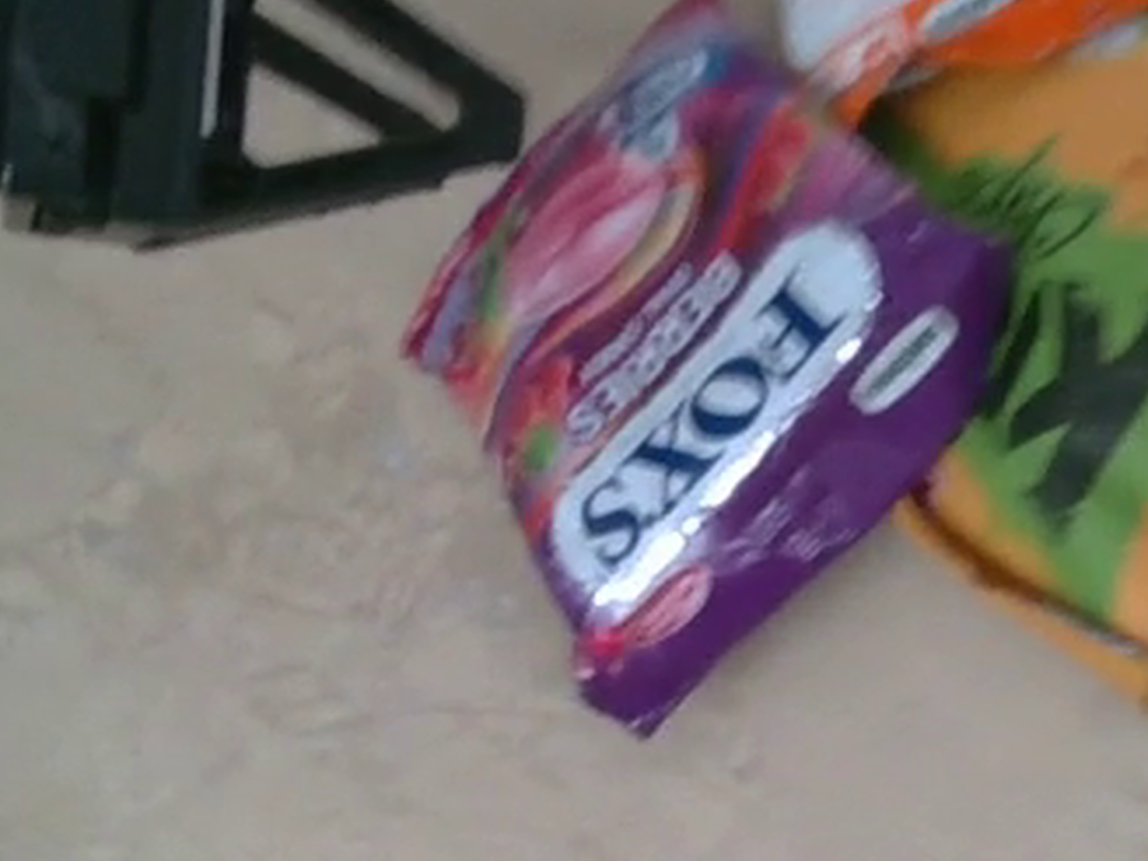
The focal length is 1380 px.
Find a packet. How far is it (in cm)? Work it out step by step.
Pixel: (712, 334)
Endpoints: (521, 519), (877, 163)
Apparent span = √((877 - 521)² + (519 - 163)²) = 503 px
True span ≈ 11.3 cm
Depth = focal length · true span / apparent span = 1380 · 11.3 / 503 = 31.0 cm
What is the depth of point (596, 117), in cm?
35.6
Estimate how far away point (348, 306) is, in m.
0.43
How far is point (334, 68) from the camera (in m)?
0.29
